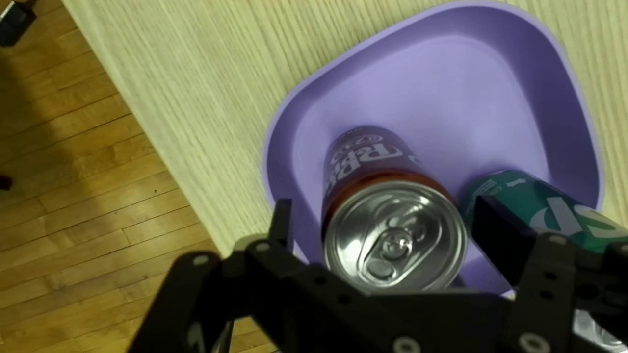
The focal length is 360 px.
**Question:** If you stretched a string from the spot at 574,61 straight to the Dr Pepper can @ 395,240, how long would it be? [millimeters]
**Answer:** 178 mm.

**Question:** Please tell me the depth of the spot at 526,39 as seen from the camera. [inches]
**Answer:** 7.8 in.

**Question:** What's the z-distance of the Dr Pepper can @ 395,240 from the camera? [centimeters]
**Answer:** 14.1 cm.

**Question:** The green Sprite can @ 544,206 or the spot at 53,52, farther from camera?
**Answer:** The spot at 53,52.

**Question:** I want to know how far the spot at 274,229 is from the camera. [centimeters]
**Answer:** 13.1 cm.

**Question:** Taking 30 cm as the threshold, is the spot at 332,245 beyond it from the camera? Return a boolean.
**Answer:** False

